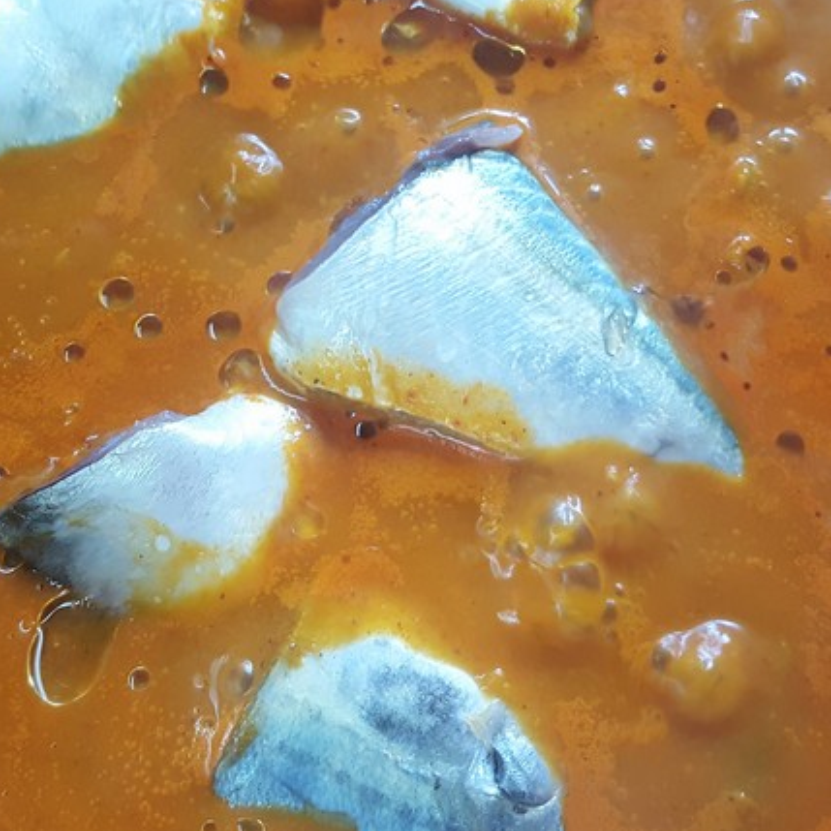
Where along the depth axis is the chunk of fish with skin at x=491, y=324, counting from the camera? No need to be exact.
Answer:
approx. 341mm
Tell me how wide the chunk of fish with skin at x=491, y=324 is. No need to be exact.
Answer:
approx. 43mm
